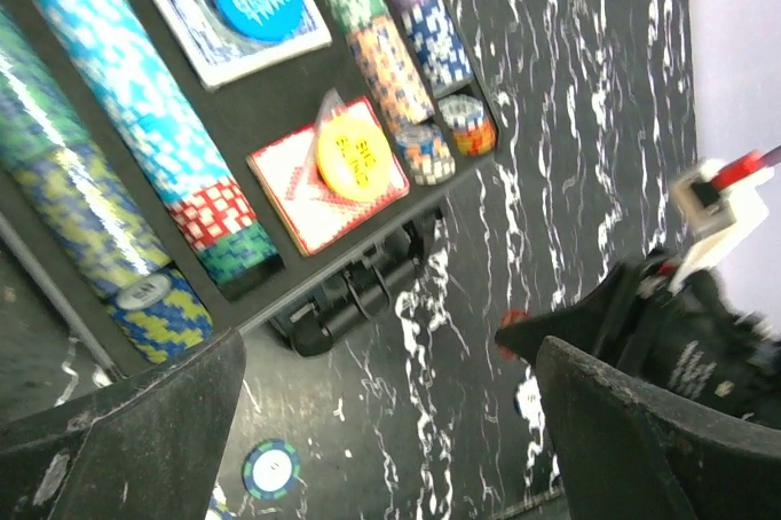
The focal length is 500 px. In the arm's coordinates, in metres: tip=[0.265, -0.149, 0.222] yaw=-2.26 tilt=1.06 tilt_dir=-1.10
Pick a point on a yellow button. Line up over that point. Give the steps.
Yellow button: at (354, 151)
Where the gripper would land: (202, 320)
Gap right in the image ~ 0.065 m
Gap up in the image ~ 0.102 m
Image right, in the arm's axes = (cos(yaw), sin(yaw)) = (cos(-2.26), sin(-2.26)) = (-0.636, -0.772)
Image up, in the arm's axes = (-sin(yaw), cos(yaw)) = (0.772, -0.636)
Move = gap right * image right + gap up * image up = 0.065 * (-0.636, -0.772) + 0.102 * (0.772, -0.636) = (0.037, -0.115) m
New position = tip + move = (0.265, -0.149) + (0.037, -0.115) = (0.302, -0.264) m
Length of the move = sqrt(0.037**2 + (-0.115)**2) = 0.121 m
Lined up already (within 0.02 m)? 0.121 >= 0.02, so no
